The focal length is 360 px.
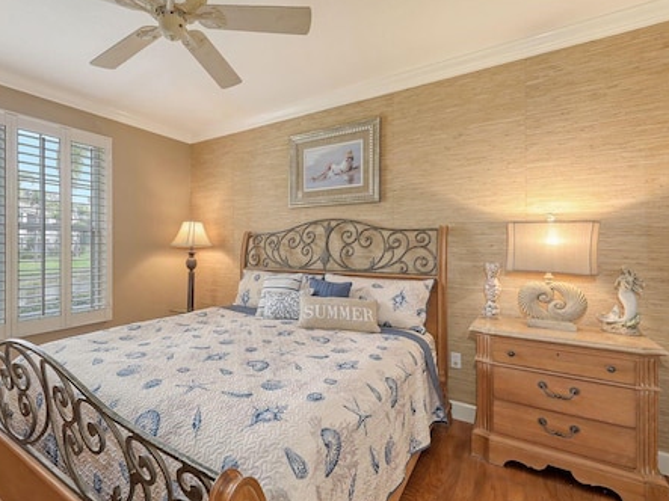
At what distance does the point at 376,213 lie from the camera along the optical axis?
10.4 feet

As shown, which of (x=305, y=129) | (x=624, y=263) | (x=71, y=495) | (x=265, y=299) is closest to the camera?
(x=71, y=495)

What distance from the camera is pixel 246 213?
12.5 feet

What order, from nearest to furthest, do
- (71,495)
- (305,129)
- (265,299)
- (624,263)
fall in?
(71,495)
(624,263)
(265,299)
(305,129)

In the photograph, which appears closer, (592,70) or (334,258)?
(592,70)

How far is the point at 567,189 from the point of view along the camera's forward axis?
8.33 ft

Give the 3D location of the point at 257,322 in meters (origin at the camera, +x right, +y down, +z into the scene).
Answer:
(-0.59, 0.53, 2.59)

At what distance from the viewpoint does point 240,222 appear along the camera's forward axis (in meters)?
3.85

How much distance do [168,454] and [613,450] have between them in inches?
88.2

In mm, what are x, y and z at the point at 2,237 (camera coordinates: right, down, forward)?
(-2650, -104, 2484)

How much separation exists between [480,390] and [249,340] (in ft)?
4.76

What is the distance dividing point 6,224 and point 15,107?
0.97 m

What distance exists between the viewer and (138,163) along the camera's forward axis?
357 centimetres

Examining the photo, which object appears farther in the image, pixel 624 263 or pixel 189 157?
pixel 189 157

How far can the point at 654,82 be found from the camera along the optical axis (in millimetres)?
2356

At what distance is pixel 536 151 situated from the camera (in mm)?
2612

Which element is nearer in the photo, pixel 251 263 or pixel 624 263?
pixel 624 263

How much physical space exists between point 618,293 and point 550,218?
1.79ft

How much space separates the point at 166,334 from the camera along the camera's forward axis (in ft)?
7.07

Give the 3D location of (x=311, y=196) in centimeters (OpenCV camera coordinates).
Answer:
(-25, -52, 341)

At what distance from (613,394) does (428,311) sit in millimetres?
1118

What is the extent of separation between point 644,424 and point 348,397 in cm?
159

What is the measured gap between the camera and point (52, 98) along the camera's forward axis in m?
2.82
